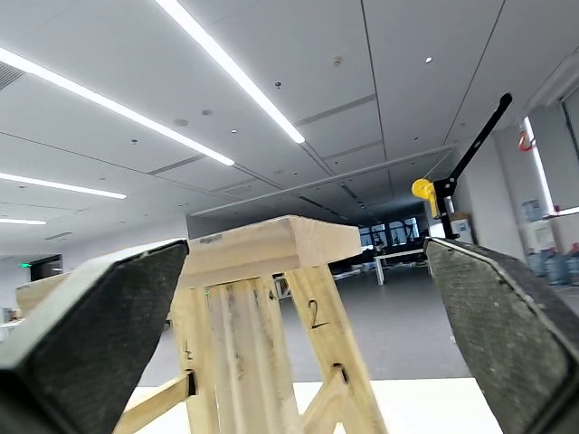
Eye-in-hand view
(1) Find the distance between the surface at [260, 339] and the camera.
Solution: Around 13.3 cm.
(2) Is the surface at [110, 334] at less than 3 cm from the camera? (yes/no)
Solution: No.
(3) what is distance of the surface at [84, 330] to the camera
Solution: I'd estimate 5.3 cm.
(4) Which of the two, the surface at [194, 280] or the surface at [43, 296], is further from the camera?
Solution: The surface at [43, 296] is further away.
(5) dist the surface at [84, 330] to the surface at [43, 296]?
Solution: Approximately 17.8 cm.
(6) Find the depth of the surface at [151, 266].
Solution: Somewhere near 7.7 cm.
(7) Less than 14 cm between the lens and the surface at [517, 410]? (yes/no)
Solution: Yes.
